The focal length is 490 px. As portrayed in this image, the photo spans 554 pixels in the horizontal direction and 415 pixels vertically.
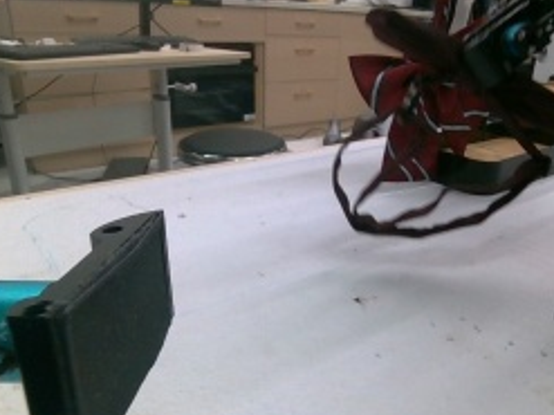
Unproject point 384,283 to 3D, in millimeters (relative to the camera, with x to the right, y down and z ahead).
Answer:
(59, 42, 260)

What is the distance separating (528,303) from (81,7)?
241.6cm

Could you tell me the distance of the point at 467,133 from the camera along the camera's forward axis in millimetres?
421

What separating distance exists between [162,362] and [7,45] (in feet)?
4.82

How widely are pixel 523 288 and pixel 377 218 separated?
0.376 feet

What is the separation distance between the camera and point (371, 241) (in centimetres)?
31.1

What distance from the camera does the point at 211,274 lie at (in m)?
0.27

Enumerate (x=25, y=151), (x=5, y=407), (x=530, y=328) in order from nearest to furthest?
1. (x=5, y=407)
2. (x=530, y=328)
3. (x=25, y=151)

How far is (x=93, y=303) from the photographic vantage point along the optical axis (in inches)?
2.62

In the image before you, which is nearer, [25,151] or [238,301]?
[238,301]

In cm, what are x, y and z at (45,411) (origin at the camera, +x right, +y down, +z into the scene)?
(-2.9, 2.5, 6.2)

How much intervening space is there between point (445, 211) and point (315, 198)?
0.330ft

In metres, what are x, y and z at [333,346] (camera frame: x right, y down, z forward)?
(0.025, 0.061, 0.211)

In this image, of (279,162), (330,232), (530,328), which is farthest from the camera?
(279,162)

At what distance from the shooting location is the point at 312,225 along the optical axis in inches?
13.13

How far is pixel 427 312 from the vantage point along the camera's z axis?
9.22 inches

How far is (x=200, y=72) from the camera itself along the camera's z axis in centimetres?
272.1

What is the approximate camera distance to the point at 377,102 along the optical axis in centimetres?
37.7

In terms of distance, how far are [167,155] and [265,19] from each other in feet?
3.92

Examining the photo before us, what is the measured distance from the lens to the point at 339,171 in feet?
1.47

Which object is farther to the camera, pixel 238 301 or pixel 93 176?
pixel 93 176

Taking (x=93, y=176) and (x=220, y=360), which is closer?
(x=220, y=360)

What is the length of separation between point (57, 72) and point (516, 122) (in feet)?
4.22
